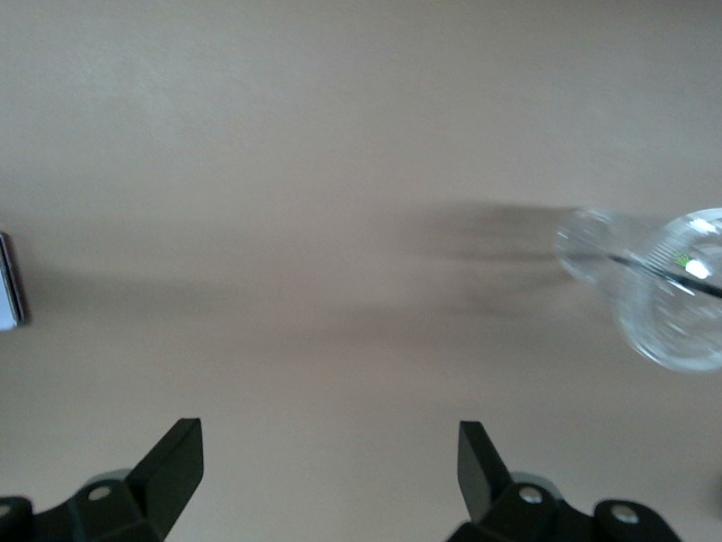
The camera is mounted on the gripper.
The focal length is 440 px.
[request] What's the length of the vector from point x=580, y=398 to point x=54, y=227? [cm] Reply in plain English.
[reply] The vector from point x=580, y=398 to point x=54, y=227 has a length of 51.4 centimetres.
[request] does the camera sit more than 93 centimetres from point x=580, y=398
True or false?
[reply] false
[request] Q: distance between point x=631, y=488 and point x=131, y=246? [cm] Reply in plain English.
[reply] The distance separating point x=631, y=488 and point x=131, y=246 is roughly 56.2 centimetres.
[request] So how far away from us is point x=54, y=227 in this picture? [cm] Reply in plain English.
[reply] The distance between the lens and point x=54, y=227 is 37.4 centimetres.
